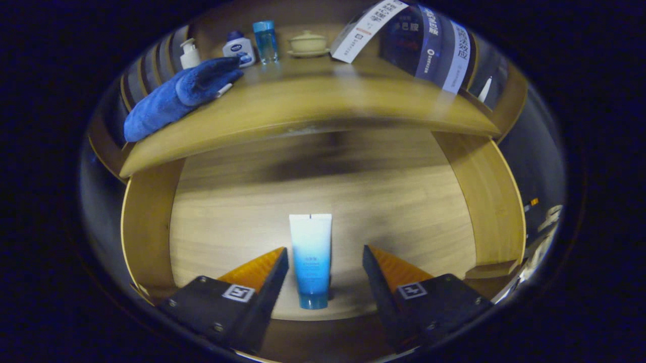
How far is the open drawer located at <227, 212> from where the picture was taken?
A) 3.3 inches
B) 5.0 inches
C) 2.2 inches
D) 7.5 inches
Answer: D
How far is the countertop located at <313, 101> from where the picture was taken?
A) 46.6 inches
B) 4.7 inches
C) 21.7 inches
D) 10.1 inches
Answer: B
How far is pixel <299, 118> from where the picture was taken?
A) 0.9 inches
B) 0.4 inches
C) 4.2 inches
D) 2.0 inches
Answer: C
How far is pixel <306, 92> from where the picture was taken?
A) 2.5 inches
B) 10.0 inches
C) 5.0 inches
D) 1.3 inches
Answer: C
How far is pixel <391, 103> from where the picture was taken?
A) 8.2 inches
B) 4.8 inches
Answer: B
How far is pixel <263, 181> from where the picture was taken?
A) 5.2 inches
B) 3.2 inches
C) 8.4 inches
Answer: C
